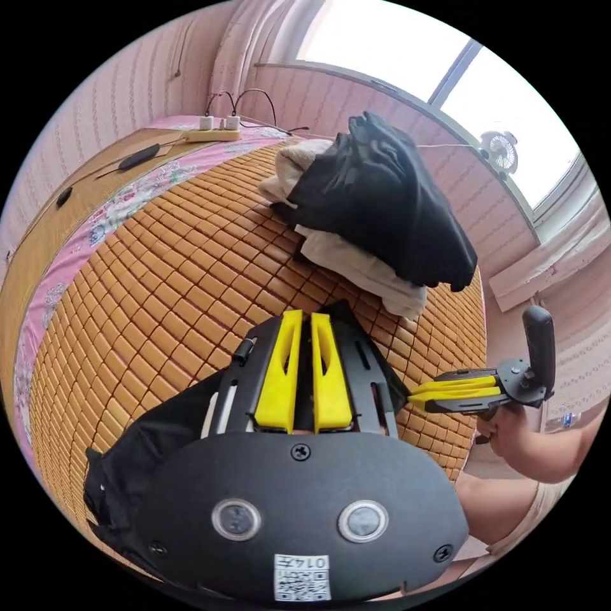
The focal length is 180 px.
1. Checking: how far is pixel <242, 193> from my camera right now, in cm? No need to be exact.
It's about 29 centimeters away.
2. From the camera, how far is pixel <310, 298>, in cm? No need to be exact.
25 centimeters.
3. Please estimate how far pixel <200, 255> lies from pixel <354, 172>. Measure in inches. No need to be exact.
Approximately 9 inches.
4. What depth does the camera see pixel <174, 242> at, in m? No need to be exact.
I'd say 0.22 meters.
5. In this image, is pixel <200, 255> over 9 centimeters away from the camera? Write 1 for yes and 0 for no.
1
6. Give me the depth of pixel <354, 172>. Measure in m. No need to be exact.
0.15 meters or so.
